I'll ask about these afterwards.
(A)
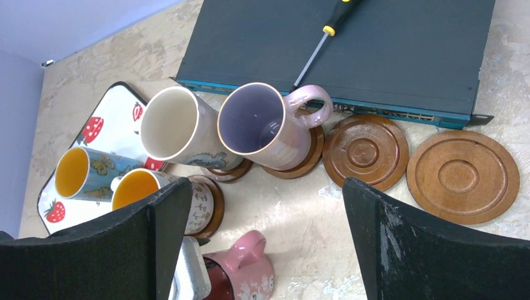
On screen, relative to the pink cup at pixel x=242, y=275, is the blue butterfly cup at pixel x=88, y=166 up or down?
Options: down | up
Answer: up
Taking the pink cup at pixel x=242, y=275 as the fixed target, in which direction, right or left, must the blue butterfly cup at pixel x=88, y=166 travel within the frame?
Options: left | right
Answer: right
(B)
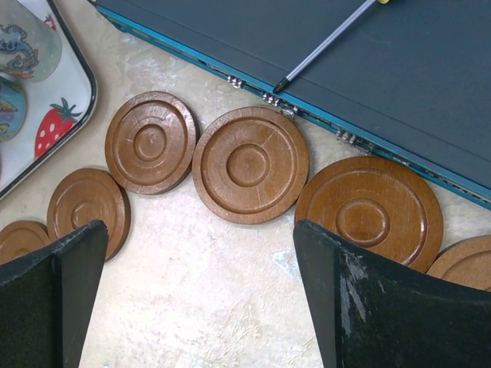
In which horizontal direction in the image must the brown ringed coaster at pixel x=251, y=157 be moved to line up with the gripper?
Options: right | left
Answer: left
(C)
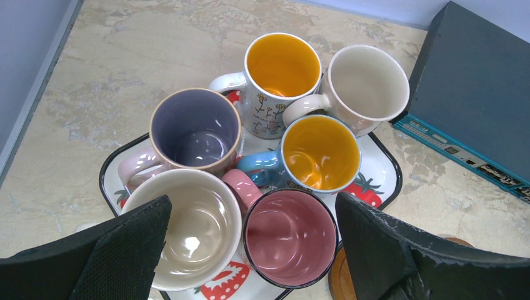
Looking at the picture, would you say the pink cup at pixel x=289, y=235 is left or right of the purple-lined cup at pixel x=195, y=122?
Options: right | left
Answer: right
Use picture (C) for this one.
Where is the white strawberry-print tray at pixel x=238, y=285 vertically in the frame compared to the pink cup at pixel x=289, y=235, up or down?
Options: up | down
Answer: down
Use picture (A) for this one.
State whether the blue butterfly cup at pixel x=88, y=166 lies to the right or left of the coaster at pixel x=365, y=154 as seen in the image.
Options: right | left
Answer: left
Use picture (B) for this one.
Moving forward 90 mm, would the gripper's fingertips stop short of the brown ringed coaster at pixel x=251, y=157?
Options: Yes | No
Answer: Yes
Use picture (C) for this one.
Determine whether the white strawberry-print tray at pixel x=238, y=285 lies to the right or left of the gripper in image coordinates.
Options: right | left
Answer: left
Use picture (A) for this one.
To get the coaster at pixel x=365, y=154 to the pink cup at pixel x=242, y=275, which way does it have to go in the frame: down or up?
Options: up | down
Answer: down
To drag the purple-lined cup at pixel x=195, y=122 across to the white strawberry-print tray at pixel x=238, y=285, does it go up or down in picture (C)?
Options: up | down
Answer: down
